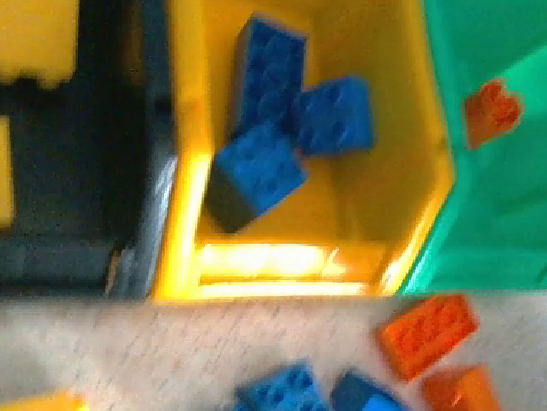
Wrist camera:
The dark blue lego at pixel column 257, row 171 stays put; if you carried the yellow bin at pixel column 362, row 206 there, would you move it right or left across the image? Answer in JSON.
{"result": "left"}
Toward the yellow bin at pixel column 362, row 206 in the image: is the blue brick at pixel column 333, row 121 moved up or down? Answer in JSON.
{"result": "down"}
if the fingers only open to 1.5 centimetres, is the blue brick at pixel column 333, row 121 narrow enough for them? Answer in JSON.
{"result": false}
